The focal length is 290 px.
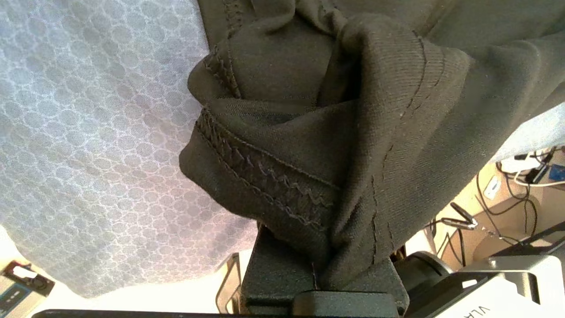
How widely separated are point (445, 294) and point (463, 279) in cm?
3.7

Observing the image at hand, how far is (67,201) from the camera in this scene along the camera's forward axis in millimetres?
142

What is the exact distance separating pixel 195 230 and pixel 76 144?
7.4 centimetres

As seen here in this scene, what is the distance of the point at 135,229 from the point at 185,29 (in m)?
0.106

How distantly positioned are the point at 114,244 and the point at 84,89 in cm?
8.3

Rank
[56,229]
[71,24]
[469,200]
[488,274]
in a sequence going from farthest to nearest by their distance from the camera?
1. [469,200]
2. [488,274]
3. [56,229]
4. [71,24]

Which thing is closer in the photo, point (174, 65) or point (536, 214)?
point (174, 65)

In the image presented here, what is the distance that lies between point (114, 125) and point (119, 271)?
9.2 cm

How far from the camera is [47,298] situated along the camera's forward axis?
0.587 metres

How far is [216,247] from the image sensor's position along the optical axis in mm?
177

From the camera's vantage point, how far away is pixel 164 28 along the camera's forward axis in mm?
119

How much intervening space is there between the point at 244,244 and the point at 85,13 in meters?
0.146

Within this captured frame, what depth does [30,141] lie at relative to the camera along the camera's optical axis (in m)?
0.126

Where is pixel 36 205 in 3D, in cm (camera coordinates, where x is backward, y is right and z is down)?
(-14.4, -12.3, 2.1)

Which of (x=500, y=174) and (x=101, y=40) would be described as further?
(x=500, y=174)

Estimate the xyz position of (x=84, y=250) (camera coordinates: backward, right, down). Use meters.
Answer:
(-0.158, -0.109, 0.048)

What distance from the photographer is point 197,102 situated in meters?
0.135

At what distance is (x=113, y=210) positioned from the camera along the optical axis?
146mm

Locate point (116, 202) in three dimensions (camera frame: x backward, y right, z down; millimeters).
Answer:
(-145, -83, 19)

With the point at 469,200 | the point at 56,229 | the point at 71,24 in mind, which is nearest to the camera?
the point at 71,24

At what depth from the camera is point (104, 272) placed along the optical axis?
6.58 inches

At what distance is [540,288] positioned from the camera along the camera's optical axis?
15.24 inches
